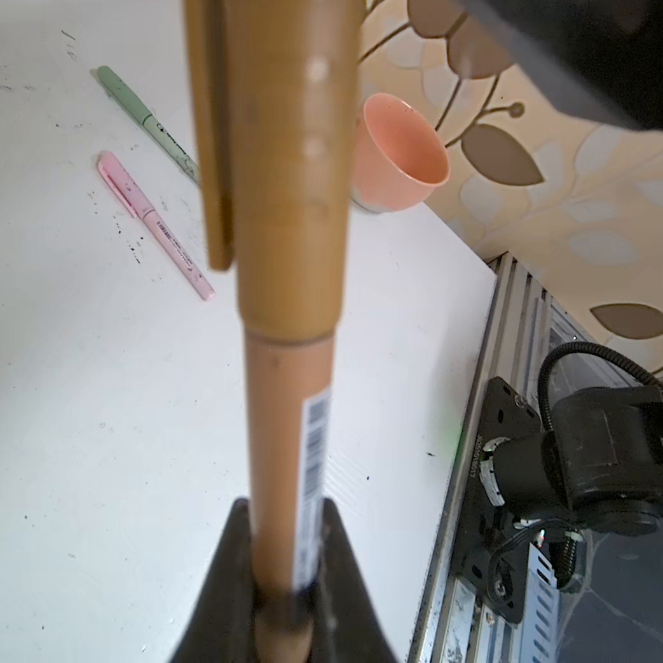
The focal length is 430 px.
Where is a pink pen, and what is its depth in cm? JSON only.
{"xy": [114, 174], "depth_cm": 33.8}
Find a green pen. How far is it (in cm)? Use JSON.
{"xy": [109, 79], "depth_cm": 37.5}
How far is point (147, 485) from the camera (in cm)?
26.0
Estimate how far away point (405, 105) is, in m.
0.473
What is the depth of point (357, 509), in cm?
32.0
